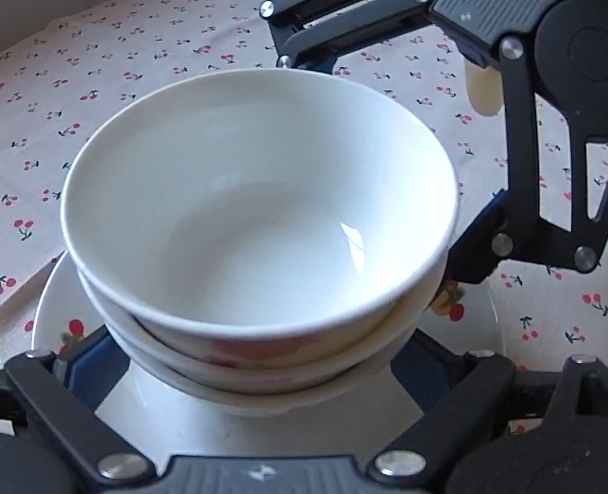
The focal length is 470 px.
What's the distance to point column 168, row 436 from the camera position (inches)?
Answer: 6.4
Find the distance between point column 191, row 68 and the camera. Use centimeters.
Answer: 37.1
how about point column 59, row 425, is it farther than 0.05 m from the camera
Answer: Yes
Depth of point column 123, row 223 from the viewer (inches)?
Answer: 5.3
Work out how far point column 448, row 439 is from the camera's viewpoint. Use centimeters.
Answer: 6.9
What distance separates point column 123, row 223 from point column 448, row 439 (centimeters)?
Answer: 10.9
